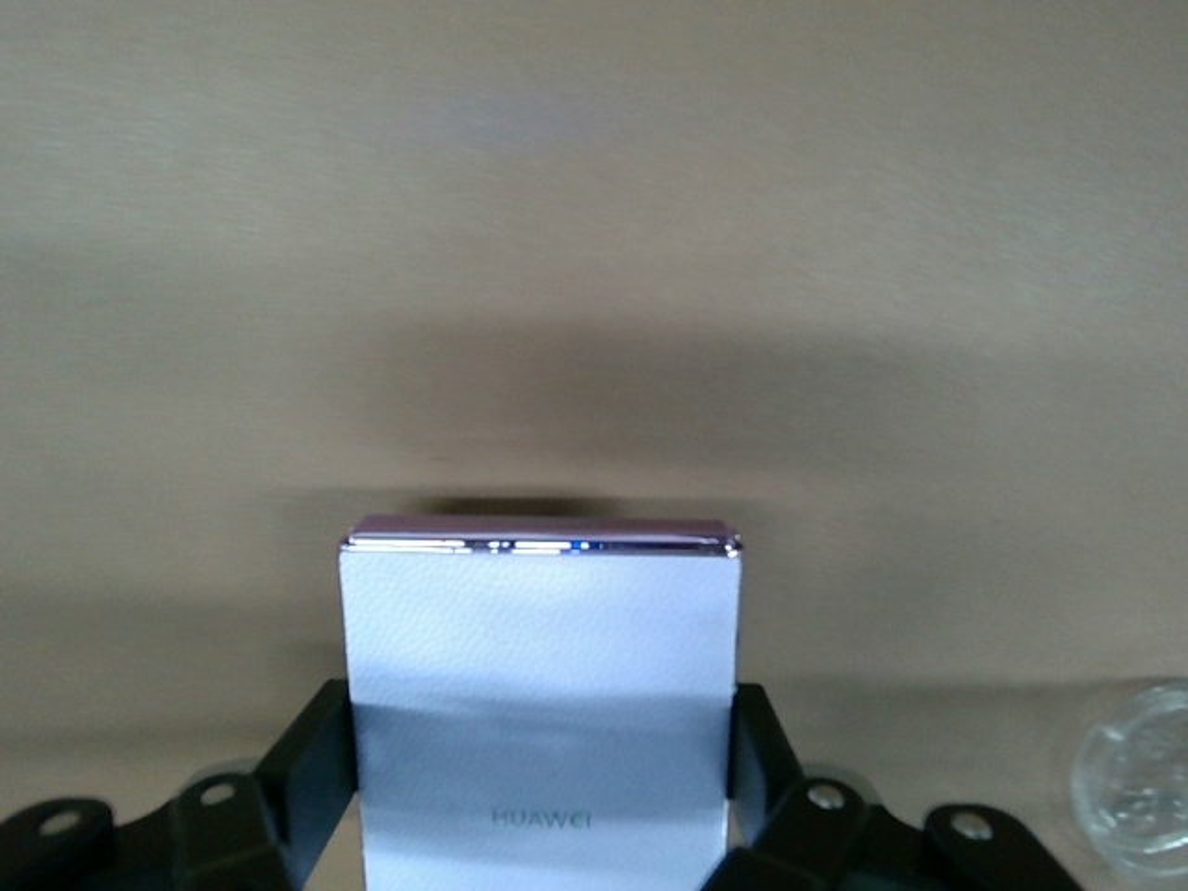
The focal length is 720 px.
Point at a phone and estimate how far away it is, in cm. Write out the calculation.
Pixel: (542, 663)
Opposite edges: (353, 703), (730, 703)
Span in pixels = 730 − 353 = 377 px
True span ≈ 7.0 cm
Depth = focal length × true span / span in pixels = 720 × 7.0 / 377 = 13.4 cm
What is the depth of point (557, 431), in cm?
16.7
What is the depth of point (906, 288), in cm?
16.9
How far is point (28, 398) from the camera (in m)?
0.153
